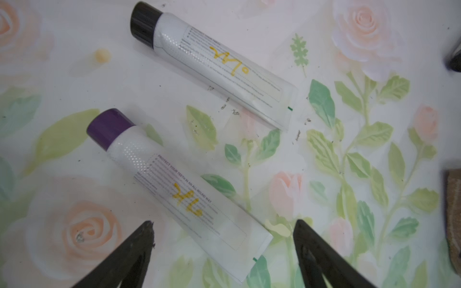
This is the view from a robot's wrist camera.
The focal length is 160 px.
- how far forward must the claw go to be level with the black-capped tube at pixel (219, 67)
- 90 mm.
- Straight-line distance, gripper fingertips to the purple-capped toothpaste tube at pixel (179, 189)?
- 47 mm.
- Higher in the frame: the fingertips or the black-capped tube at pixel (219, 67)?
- The black-capped tube at pixel (219, 67).
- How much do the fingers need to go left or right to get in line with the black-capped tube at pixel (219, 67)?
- Left 6 mm.
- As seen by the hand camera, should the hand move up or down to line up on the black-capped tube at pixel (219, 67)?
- Up.
